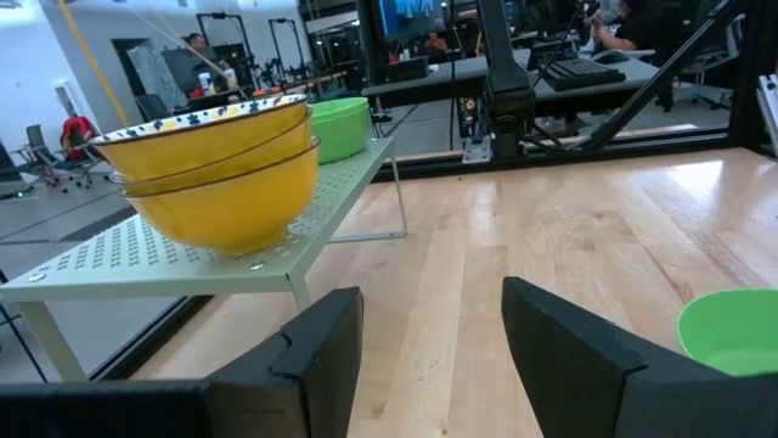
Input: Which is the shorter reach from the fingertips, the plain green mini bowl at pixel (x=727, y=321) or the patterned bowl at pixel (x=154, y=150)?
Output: the patterned bowl
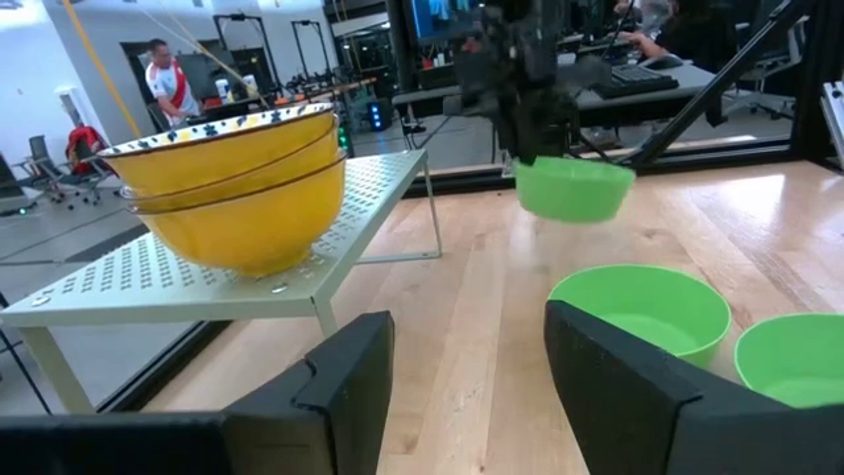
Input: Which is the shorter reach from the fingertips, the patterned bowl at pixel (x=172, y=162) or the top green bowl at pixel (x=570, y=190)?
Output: the patterned bowl
